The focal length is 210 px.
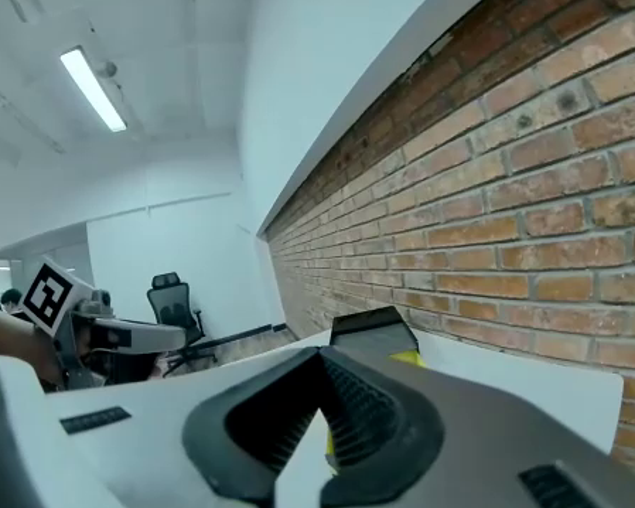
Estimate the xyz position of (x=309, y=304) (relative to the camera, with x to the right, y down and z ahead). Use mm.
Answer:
(-68, 403, 1675)

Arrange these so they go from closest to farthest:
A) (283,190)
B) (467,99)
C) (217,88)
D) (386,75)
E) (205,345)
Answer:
(467,99) → (386,75) → (283,190) → (217,88) → (205,345)

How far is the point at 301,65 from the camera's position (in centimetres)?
61.3

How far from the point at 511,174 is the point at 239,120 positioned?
108.98 inches

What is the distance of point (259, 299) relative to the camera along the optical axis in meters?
2.857

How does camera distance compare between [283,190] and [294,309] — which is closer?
[283,190]

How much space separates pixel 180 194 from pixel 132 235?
837 millimetres

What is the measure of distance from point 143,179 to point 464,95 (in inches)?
134.73

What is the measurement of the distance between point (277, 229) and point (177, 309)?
4.913ft

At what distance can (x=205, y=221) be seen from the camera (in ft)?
8.680

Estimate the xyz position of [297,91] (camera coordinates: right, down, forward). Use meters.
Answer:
(-0.083, -0.628, 0.697)

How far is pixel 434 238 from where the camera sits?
1.621 feet

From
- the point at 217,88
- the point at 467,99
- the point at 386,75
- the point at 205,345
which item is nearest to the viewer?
the point at 467,99

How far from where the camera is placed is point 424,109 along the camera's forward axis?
41.2cm

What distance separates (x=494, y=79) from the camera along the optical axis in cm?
24.9

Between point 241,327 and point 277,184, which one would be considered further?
point 241,327

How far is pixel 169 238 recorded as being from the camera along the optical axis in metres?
2.473

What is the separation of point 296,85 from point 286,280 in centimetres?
184.0

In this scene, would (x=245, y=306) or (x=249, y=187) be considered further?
(x=245, y=306)

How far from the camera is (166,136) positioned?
2.450 m

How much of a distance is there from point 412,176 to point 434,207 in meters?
0.108

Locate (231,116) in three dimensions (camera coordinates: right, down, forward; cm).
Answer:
(-121.6, -187.4, 251.6)

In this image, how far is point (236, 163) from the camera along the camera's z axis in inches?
110.64
